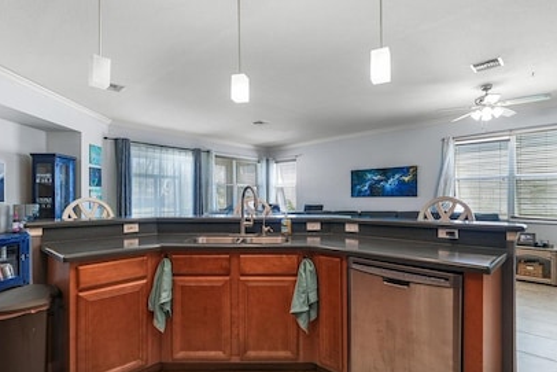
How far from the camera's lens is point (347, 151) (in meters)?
6.97

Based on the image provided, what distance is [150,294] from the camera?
1923 millimetres

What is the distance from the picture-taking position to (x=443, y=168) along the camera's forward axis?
5.53 metres

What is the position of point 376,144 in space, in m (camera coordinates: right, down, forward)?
(2.03, -0.83, 6.52)

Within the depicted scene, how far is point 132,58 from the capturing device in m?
3.11

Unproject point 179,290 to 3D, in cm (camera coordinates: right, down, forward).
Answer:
(-66, 69, 198)

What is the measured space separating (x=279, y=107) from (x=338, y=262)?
3.42m

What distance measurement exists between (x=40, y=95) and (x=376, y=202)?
588 cm

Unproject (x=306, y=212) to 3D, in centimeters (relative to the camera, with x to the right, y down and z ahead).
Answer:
(66, 65, 730)

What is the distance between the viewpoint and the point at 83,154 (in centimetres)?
478

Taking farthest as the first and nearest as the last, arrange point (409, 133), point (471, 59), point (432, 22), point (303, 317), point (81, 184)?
point (409, 133) → point (81, 184) → point (471, 59) → point (432, 22) → point (303, 317)

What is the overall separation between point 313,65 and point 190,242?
7.44 feet

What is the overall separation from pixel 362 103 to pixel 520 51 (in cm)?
195

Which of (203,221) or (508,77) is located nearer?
(203,221)

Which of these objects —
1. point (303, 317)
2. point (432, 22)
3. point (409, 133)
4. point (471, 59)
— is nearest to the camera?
point (303, 317)

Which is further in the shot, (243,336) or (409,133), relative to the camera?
(409,133)

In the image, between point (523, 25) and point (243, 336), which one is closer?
point (243, 336)

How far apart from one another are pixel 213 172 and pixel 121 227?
4.57 m

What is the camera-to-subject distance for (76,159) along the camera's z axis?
4.71 meters

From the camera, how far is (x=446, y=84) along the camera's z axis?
3.89 meters

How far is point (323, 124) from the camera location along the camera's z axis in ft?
19.5

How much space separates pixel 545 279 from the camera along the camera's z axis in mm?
4187

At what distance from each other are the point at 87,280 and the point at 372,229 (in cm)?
196
